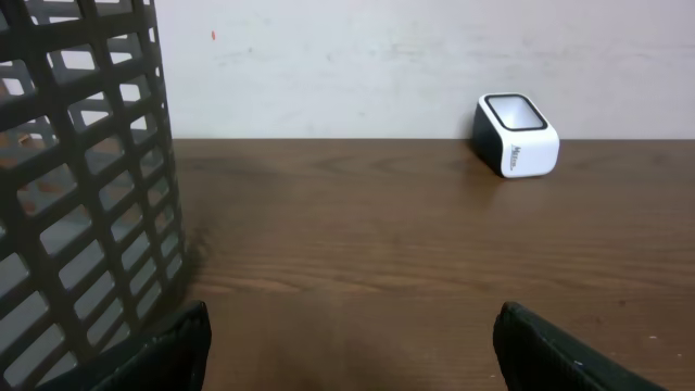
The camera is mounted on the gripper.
Along the line the hand is pointing, how far ahead of the fingertips does the grey basket near [92, 255] lie? In cm, please. A rough figure will do. Reply in plain English.
Still 8 cm.
Relative to where the hand is now, is the grey basket near [92, 255] left or right? Reply in plain English.
Hmm, left.
